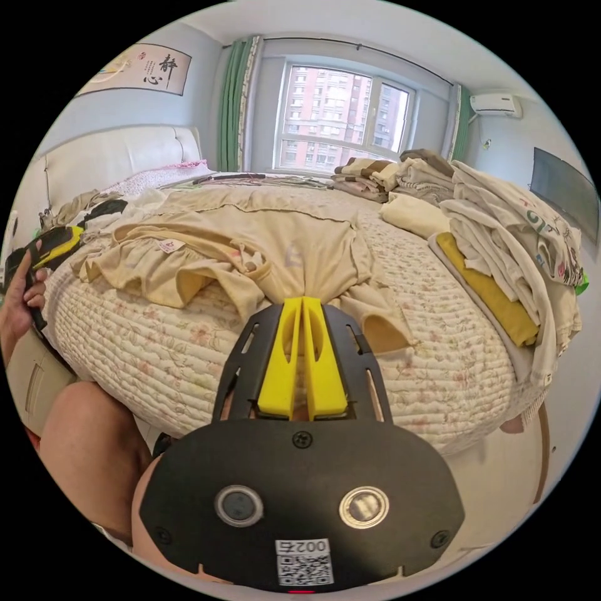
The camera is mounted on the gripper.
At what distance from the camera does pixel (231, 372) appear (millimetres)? 70
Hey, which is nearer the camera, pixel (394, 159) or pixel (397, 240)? pixel (397, 240)
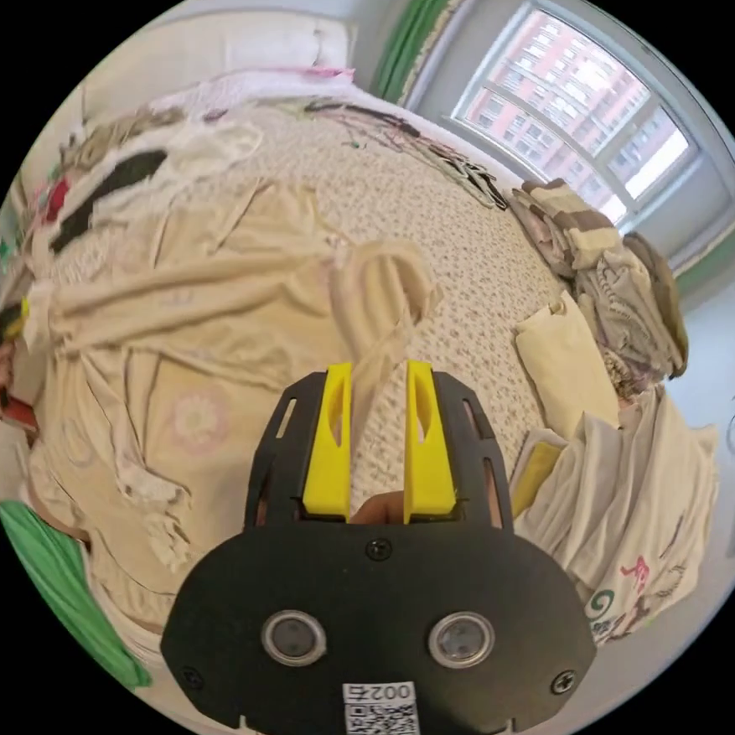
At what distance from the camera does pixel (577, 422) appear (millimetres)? 296
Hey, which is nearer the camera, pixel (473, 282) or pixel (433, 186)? pixel (473, 282)
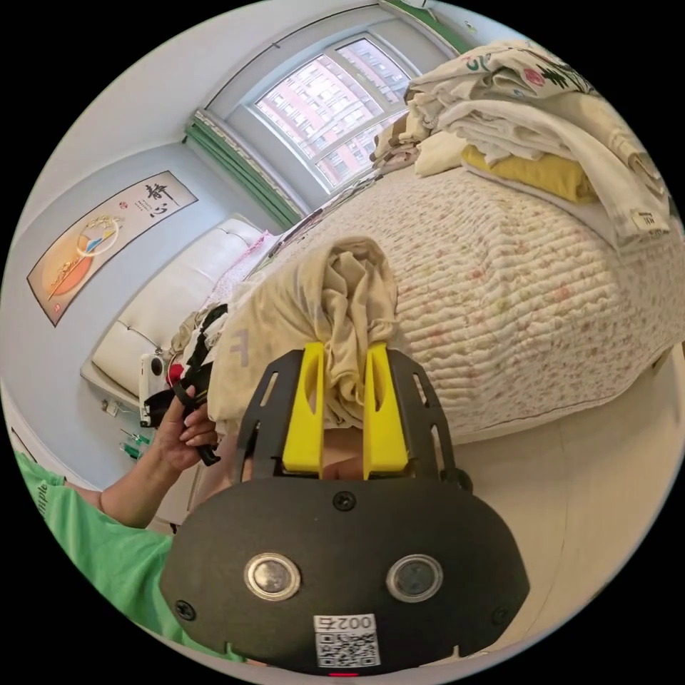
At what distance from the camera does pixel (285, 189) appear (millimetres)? 2052
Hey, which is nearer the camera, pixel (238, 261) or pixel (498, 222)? pixel (498, 222)
